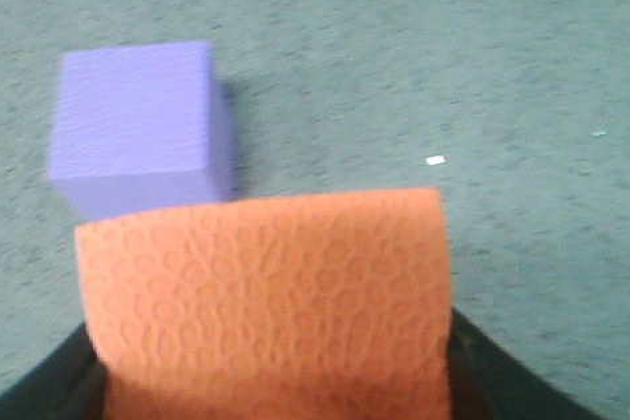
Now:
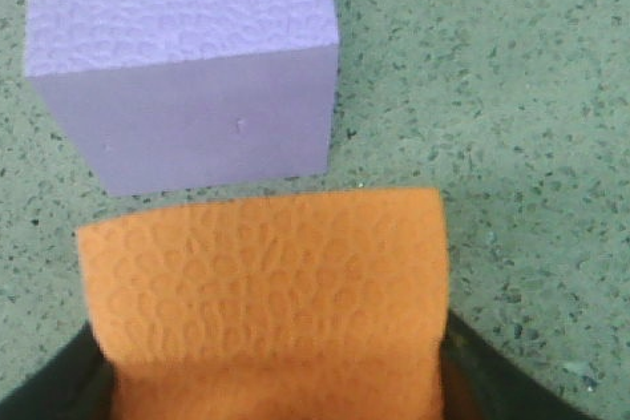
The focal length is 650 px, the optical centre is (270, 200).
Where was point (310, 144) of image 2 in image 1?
hidden
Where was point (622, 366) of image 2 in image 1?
hidden
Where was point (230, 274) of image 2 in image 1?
moved
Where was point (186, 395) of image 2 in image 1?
moved
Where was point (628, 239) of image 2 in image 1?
hidden
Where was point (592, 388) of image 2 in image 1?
hidden
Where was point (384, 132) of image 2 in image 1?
hidden
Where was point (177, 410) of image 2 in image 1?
moved
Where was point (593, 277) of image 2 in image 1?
hidden
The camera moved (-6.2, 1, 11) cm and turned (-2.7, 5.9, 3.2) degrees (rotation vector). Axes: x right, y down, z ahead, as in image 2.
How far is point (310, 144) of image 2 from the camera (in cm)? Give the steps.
Match in image 1: hidden, so can't triangulate
Estimated depth ~ 15.9 cm
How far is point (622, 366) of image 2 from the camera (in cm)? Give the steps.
Match in image 1: hidden, so can't triangulate
Estimated depth ~ 15.4 cm
